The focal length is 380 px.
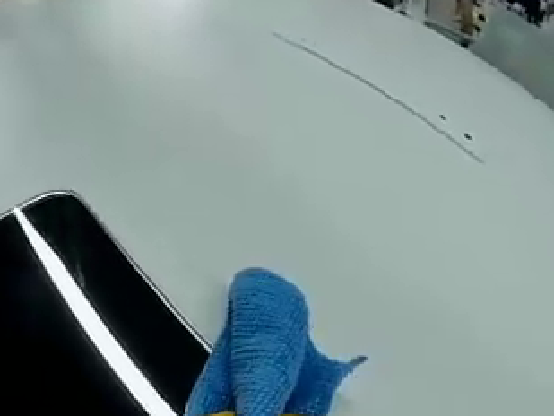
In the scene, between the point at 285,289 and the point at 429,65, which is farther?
the point at 429,65

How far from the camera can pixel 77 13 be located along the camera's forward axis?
396mm

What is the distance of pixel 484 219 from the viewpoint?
0.263 meters

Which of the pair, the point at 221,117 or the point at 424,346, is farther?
the point at 221,117

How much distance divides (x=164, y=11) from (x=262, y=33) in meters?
0.136

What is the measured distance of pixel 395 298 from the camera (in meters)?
0.183

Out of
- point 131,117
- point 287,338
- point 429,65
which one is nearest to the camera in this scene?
point 287,338

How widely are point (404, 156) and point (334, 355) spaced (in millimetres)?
190

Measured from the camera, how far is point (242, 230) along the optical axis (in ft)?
0.624

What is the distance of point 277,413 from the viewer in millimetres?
93

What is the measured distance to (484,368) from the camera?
165 millimetres

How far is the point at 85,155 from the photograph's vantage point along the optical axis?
0.666 feet

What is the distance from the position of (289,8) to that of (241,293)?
1.916ft

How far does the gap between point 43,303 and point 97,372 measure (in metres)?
0.039

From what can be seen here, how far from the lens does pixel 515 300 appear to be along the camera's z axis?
20.9cm

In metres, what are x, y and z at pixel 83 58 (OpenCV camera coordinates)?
(-0.173, -0.144, 0.298)

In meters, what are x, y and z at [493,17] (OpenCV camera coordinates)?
(0.557, -0.492, 0.755)
